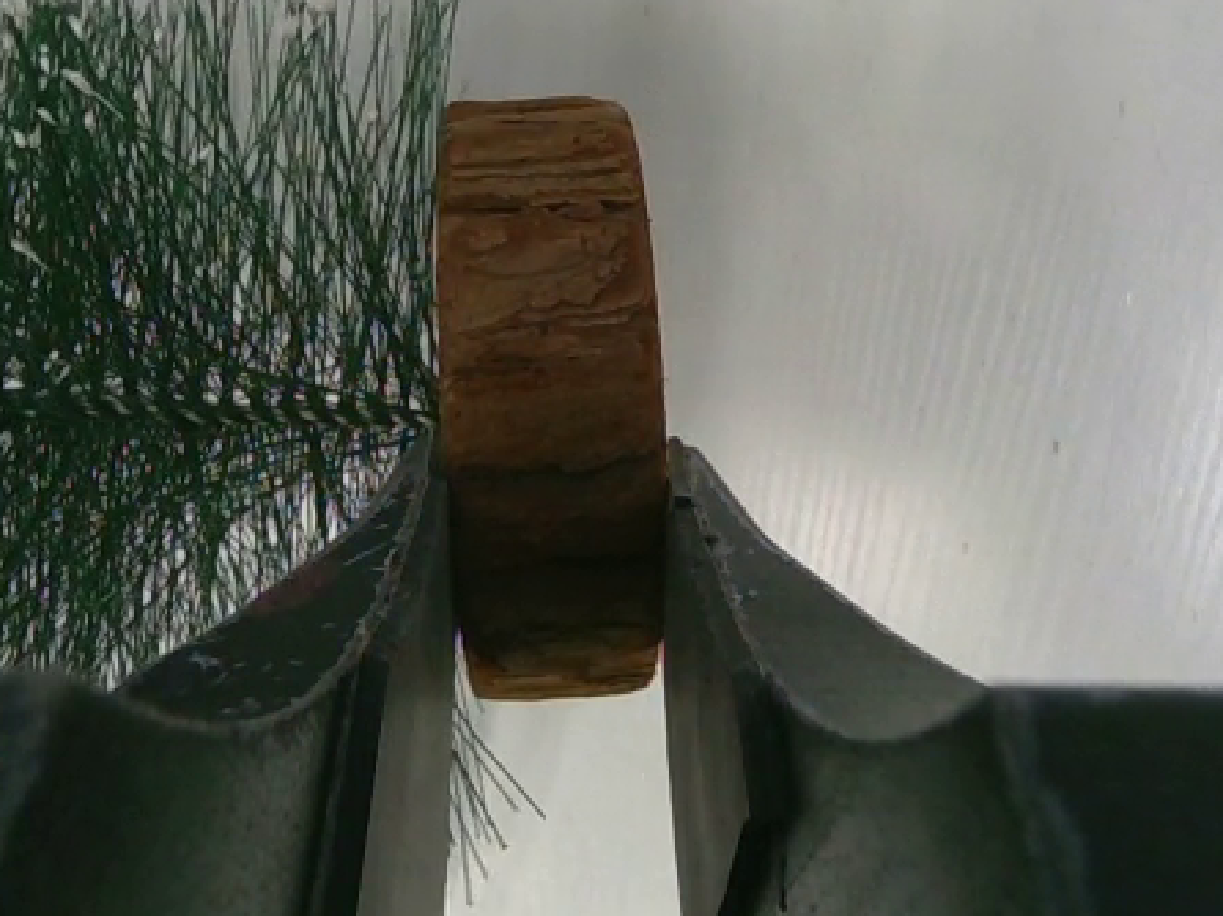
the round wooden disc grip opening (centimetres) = 2.5
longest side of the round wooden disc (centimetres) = 7.7
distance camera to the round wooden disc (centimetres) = 12.2
